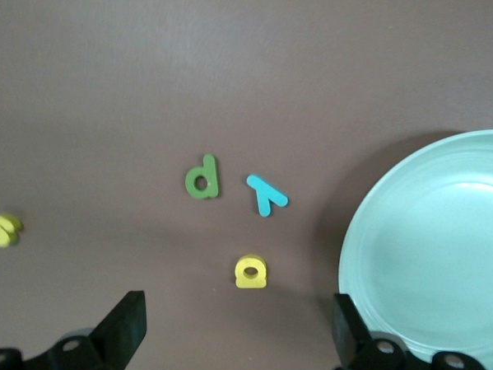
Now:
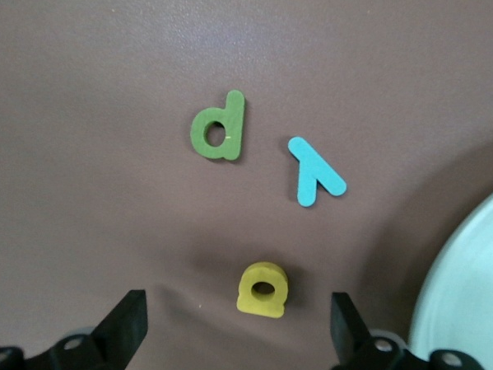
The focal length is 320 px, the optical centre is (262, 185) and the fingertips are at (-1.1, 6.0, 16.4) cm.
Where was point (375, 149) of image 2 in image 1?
[303, 172]
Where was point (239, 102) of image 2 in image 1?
[212, 161]
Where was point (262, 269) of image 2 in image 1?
[247, 259]
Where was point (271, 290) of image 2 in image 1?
[255, 271]
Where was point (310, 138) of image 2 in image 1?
[260, 173]
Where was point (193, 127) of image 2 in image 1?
[186, 181]
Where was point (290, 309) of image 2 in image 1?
[270, 280]
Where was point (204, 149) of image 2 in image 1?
[196, 194]
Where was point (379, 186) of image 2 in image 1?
[309, 194]
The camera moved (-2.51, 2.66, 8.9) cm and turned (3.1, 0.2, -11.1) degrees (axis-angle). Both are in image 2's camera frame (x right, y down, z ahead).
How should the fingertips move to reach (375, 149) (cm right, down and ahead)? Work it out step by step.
In image 1: (303, 172)
Lens distortion: small
Corrected for the turn = (303, 172) rotated by (-3.1, -0.2, 11.1) degrees = (302, 197)
Parallax in x = 302 - 375 = -73 px
Pixels from centre = 302 - 262 = 40 px
Depth = (focal length * move right - pixels from centre * move ahead) / parallax = (320 * (-2.51) - 40 * 8.9) / (-73) = (-803.2 - 356) / (-73) = -1159.2 / (-73) = 15.9 cm
Right of the camera = (x - centre x) * depth / focal length = (375 - 262) * 15.9 / 320 = 5.6 cm
Down from the camera = (y - centre y) * depth / focal length = (149 - 185) * 15.9 / 320 = -1.8 cm
Offset = (right, down, depth) - fingertips = (5.6, -1.8, 15.9) - (-1.1, 6.0, 16.4) = (6.7, -7.8, -0.5) cm
Would closing now pinch that exact spot? no
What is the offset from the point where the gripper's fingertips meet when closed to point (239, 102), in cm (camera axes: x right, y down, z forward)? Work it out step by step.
In image 1: (212, 161)
Lens distortion: small
Corrected for the turn = (212, 161) rotated by (-3.1, -0.2, 11.1) degrees = (215, 169)
Parallax in y = 169 - 102 = 67 px
Pixels from centre = 169 - 185 = -16 px
Depth = (focal length * move down - pixels from centre * move ahead) / parallax = (320 * 2.66 - (-16) * 8.9) / 67 = (851.2 - (-142.4)) / 67 = 993.6 / 67 = 14.8 cm
Right of the camera = (x - centre x) * depth / focal length = (239 - 262) * 14.8 / 320 = -1.1 cm
Down from the camera = (y - centre y) * depth / focal length = (102 - 185) * 14.8 / 320 = -3.8 cm
Offset = (right, down, depth) - fingertips = (-1.1, -3.8, 14.8) - (-1.1, 6.0, 16.4) = (0.0, -9.8, -1.6) cm
Would closing now pinch that exact spot? no
